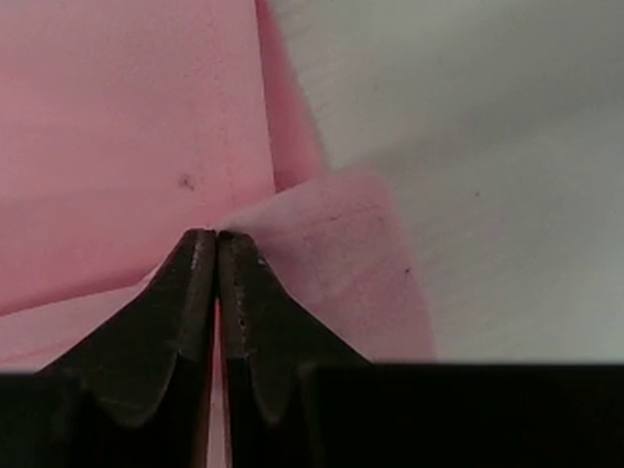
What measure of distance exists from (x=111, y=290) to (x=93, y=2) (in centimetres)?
6.6

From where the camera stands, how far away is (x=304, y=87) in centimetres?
18.2

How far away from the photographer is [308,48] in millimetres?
181

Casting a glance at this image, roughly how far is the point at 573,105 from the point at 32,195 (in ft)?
0.433

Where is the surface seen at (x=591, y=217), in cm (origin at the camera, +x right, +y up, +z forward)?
(6.9, 0.5, 20.3)

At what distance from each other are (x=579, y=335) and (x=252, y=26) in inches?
4.45

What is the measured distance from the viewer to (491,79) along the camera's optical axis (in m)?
0.191

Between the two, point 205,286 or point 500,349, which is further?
point 500,349

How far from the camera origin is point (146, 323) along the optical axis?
0.314ft

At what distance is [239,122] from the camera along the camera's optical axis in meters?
0.176

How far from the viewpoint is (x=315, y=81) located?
0.600 ft

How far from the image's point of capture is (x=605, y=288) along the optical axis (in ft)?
0.679

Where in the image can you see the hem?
[243, 95]

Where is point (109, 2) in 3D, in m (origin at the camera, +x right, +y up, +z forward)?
(-0.045, 0.052, 0.166)

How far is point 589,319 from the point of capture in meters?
0.208

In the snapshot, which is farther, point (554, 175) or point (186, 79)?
point (554, 175)

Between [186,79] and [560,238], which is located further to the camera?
[560,238]

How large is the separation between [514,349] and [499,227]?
31mm
